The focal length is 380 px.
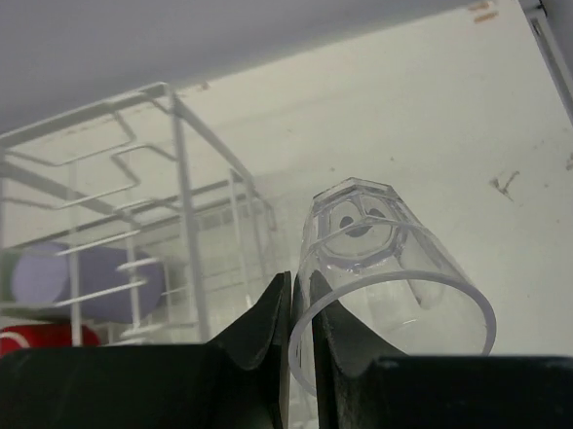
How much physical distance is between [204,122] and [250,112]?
0.07m

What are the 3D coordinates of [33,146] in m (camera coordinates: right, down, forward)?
(-0.406, -0.109, 0.630)

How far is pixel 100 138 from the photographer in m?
0.60

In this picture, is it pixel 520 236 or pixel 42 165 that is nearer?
pixel 520 236

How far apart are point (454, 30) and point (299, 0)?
8.27 inches

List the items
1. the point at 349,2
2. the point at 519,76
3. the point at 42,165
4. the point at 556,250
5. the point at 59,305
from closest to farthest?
1. the point at 59,305
2. the point at 556,250
3. the point at 519,76
4. the point at 349,2
5. the point at 42,165

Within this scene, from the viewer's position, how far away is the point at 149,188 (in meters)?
0.55

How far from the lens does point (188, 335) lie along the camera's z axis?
0.48 metres

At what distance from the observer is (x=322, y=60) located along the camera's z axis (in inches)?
21.17

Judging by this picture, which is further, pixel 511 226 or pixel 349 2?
pixel 349 2

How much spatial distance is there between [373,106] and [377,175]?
0.10m

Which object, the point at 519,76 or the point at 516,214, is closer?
the point at 516,214

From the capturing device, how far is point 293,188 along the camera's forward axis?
19.50 inches

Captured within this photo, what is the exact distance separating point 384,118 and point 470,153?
11.4 cm

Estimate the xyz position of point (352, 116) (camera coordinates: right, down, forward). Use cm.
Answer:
(8.7, -12.9, 50.3)

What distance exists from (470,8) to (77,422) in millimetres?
617

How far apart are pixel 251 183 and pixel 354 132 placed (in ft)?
0.49

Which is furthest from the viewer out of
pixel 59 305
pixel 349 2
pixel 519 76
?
pixel 349 2

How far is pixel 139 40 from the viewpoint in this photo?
21.19 inches

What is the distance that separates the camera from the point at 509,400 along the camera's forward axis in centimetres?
2.9

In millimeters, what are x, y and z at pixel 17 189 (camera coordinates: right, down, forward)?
(-422, -39, 614)

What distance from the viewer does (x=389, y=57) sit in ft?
1.68

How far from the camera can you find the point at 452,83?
18.90 inches
